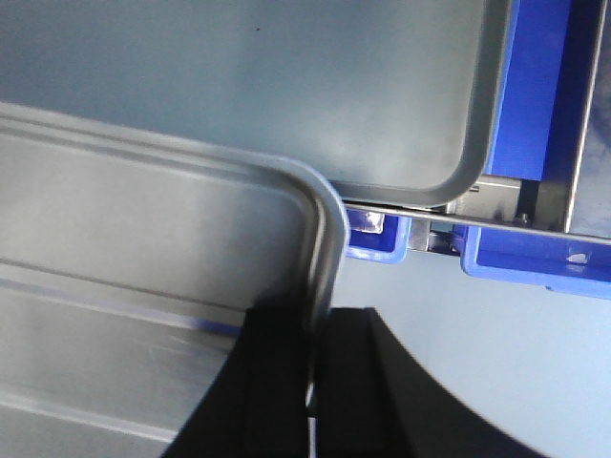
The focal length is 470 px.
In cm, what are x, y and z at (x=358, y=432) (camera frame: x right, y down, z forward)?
(0.9, 3.5, 7.6)

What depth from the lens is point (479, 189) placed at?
0.941ft

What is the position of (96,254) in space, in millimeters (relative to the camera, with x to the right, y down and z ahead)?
(-61, 12, 140)

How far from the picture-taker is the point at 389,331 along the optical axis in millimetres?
102

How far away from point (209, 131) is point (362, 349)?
0.680ft

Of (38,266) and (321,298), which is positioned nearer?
(321,298)

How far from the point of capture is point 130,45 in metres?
0.28

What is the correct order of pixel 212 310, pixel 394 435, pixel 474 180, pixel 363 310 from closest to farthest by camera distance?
pixel 394 435 < pixel 363 310 < pixel 212 310 < pixel 474 180

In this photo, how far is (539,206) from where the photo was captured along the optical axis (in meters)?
0.28

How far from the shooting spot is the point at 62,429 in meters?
0.17

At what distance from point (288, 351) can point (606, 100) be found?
0.24 m

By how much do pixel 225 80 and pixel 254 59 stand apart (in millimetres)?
21

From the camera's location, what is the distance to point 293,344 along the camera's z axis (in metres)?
0.10

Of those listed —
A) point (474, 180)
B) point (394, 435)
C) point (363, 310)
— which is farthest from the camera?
point (474, 180)

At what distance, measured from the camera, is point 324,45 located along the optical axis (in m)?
0.27

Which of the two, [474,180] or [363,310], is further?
[474,180]

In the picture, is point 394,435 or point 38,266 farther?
point 38,266

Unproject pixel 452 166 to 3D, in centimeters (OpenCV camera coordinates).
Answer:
(8.5, -2.7, 27.2)

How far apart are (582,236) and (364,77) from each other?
149 mm

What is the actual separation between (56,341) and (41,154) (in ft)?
0.20

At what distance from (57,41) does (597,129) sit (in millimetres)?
308

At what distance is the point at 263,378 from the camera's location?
0.09 m

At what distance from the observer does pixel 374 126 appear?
0.899 feet
